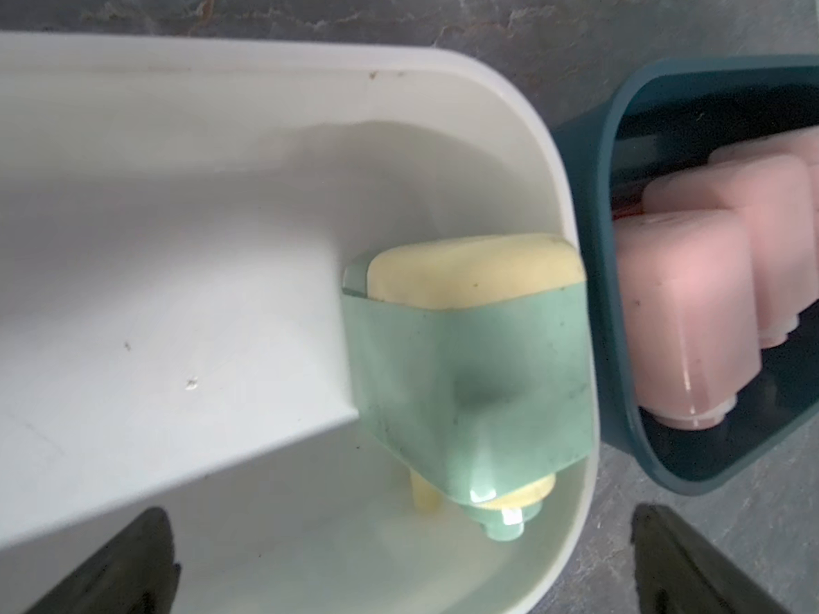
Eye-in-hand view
**Question:** what sideways move puts the gripper in line with the white bin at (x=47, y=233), in cm? Answer in JSON. Count right as positive.
**Answer:** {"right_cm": -10.6}

**Question:** Checking: how far is the white bin from my camera right now, in cm? Answer in JSON.
**Answer:** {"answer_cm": 14.1}

